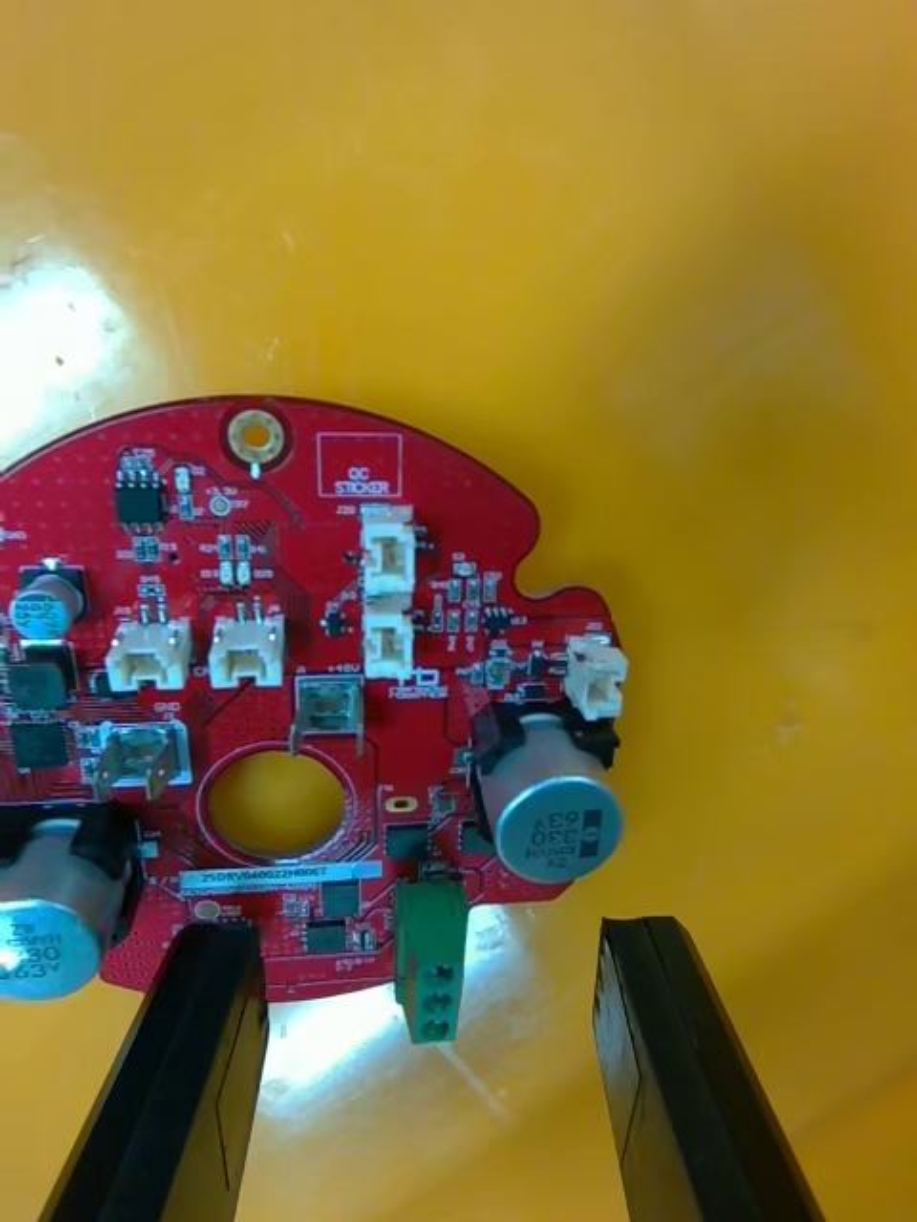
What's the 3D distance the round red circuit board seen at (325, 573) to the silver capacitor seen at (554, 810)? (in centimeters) 3.9 centimetres
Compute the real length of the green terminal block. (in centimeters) 2.5 centimetres
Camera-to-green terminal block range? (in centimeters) 10.2 centimetres
